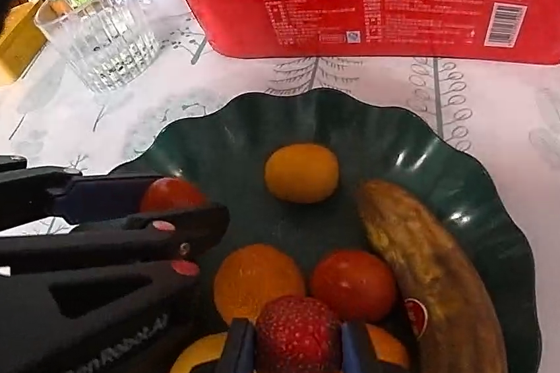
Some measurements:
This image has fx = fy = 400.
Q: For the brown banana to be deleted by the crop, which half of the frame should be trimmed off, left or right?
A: right
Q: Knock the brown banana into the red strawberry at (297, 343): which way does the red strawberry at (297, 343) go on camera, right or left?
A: left
